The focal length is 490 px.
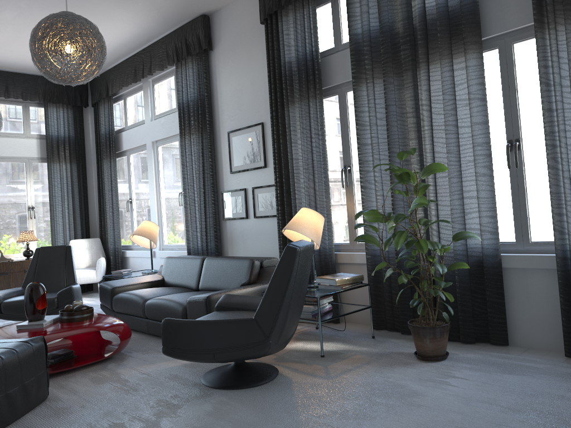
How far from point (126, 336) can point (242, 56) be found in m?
3.08

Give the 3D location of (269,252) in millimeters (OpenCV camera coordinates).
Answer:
(-162, 590, 5025)

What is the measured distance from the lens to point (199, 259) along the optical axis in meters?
4.74

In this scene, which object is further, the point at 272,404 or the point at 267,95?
the point at 267,95

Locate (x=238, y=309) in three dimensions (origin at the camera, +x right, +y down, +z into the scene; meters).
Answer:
(-0.32, 0.78, 3.34)

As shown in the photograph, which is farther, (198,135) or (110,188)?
(110,188)

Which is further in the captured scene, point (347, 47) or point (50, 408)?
point (347, 47)

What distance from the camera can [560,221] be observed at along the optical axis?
2972mm

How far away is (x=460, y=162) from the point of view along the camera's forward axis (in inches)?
135

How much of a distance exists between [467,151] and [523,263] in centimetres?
83

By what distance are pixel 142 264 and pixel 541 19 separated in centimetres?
570

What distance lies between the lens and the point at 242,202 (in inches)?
208

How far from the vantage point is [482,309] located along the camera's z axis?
3388 millimetres

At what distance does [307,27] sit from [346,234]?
188cm

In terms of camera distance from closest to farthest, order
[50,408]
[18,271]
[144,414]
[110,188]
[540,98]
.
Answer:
[144,414]
[50,408]
[540,98]
[18,271]
[110,188]

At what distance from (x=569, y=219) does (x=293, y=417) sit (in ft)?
6.47

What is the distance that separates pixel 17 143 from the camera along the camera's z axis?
7.18 meters

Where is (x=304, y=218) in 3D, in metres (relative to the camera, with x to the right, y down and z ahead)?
(0.15, 0.18, 3.79)

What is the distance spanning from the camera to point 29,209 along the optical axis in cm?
721

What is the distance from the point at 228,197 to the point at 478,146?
9.49ft

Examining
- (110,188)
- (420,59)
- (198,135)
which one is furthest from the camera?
(110,188)

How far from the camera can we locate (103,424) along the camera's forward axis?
2.47 m

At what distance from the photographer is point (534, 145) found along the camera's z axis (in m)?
3.23
